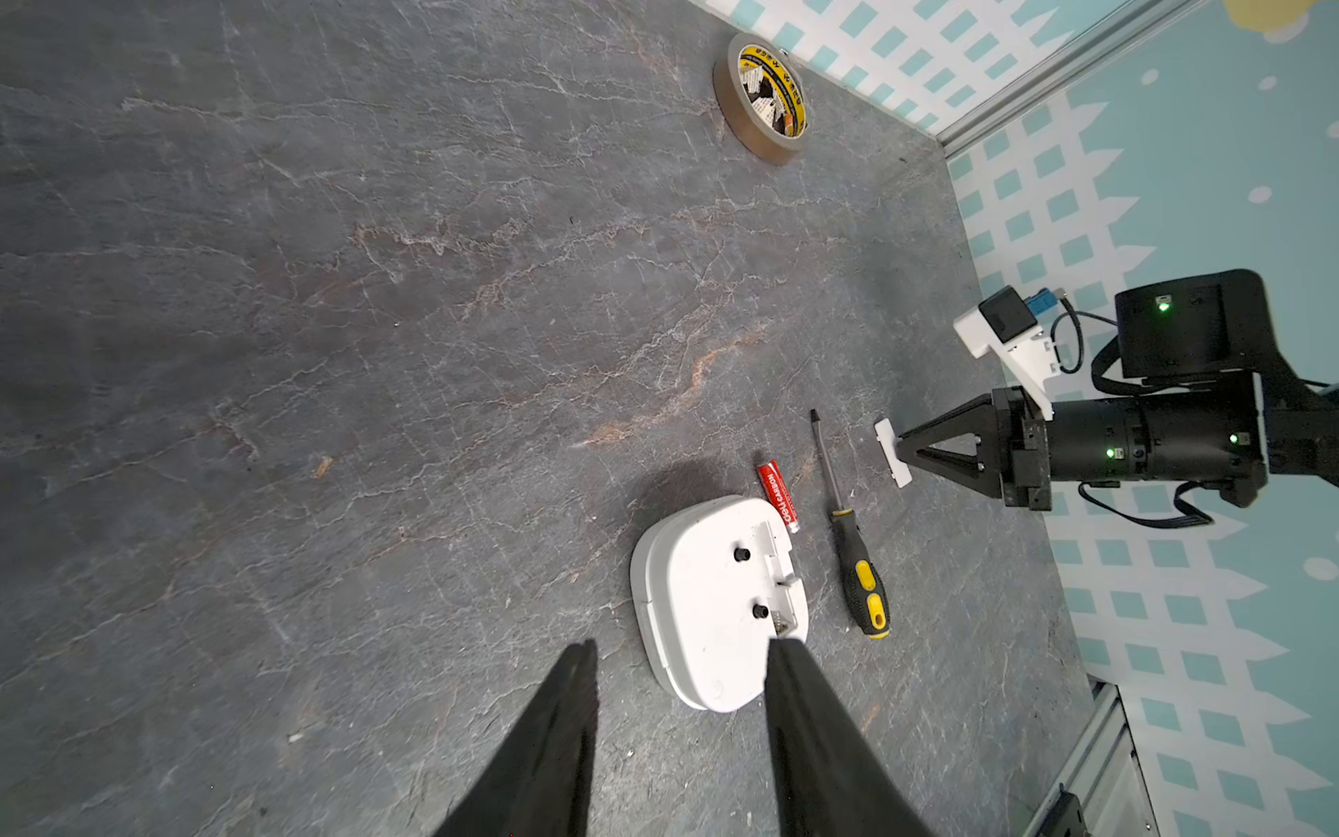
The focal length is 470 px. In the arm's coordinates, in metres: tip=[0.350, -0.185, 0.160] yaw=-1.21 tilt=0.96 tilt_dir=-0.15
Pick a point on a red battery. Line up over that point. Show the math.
Red battery: pixel (769, 472)
Where the gripper would land: (490, 619)
Offset right in the image ≈ 0.167 m
Offset up in the image ≈ 0.078 m
Image right, in the arm's axes = (cos(yaw), sin(yaw)) = (cos(-1.21), sin(-1.21)) = (0.353, -0.936)
Image up, in the arm's axes = (-sin(yaw), cos(yaw)) = (0.936, 0.353)
Move = offset right × image right + offset up × image up = 0.167 × (0.353, -0.936) + 0.078 × (0.936, 0.353) = (0.132, -0.129) m
New position = tip + move = (0.350, -0.185) + (0.132, -0.129) = (0.482, -0.314) m
Distance to move = √(0.132² + (-0.129)²) = 0.185 m
Lined up to begin with (within 0.02 m)? 0.185 ≥ 0.02, so no
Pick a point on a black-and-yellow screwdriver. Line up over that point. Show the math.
Black-and-yellow screwdriver: pixel (862, 585)
Where the gripper would land: (490, 619)
Offset right in the image ≈ 0.246 m
Offset up in the image ≈ 0.010 m
Image right, in the arm's axes = (cos(yaw), sin(yaw)) = (cos(-1.21), sin(-1.21)) = (0.353, -0.936)
Image up, in the arm's axes = (-sin(yaw), cos(yaw)) = (0.936, 0.353)
Move = offset right × image right + offset up × image up = 0.246 × (0.353, -0.936) + 0.010 × (0.936, 0.353) = (0.096, -0.227) m
New position = tip + move = (0.350, -0.185) + (0.096, -0.227) = (0.446, -0.412) m
Distance to move = √(0.096² + (-0.227)²) = 0.246 m
Lined up to begin with (within 0.02 m)? 0.246 ≥ 0.02, so no
